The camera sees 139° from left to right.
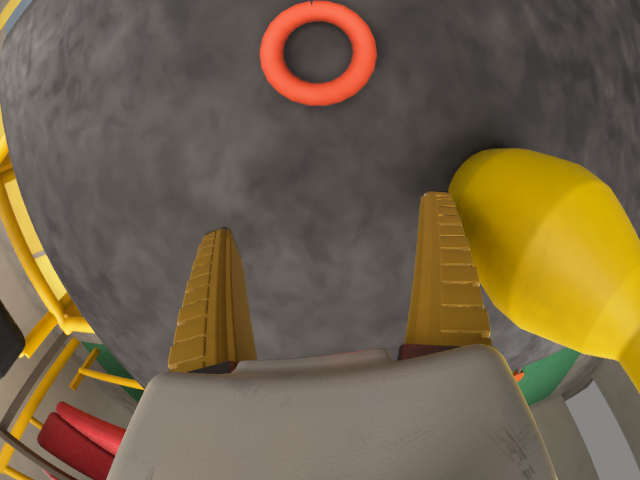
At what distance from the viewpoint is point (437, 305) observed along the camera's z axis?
0.07m

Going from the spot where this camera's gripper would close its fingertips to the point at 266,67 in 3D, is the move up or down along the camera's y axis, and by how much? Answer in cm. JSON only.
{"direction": "up", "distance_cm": 10.3}

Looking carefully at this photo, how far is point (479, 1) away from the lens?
0.383 ft

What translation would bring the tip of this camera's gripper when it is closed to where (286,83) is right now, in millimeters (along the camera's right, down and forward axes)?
(-25, -92, -21)

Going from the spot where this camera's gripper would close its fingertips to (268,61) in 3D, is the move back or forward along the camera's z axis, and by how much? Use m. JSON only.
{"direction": "back", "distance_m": 0.028}

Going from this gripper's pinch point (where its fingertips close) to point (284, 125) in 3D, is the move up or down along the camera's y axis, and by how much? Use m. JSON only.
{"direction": "up", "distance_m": 0.073}

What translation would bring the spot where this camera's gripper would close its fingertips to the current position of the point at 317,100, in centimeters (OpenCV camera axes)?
(-0.6, -8.2, -1.5)

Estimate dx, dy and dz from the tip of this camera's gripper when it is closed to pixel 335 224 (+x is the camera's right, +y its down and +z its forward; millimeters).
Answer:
(8, -4, 41)

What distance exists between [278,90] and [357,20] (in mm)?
71

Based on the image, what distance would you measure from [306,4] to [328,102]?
7.1cm

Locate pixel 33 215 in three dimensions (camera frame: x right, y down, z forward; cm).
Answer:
(-39.7, -3.4, 20.9)

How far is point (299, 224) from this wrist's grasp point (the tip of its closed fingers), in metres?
0.05

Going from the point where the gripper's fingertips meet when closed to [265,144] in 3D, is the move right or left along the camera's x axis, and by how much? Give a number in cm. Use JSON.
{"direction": "left", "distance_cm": 4.4}

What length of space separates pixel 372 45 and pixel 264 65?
2.78 inches

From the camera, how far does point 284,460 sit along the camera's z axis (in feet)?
0.10

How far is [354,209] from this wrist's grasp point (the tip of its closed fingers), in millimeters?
44

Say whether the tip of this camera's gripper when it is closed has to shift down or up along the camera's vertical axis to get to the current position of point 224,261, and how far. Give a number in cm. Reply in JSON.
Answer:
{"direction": "down", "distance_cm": 1.8}

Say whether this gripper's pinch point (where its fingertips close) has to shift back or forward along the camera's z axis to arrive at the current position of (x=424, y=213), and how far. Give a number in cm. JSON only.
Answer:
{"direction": "back", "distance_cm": 3.9}

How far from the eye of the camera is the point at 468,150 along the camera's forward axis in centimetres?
17.6

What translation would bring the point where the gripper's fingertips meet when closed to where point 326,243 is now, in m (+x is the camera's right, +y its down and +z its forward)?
(0.001, 0.011, 0.049)
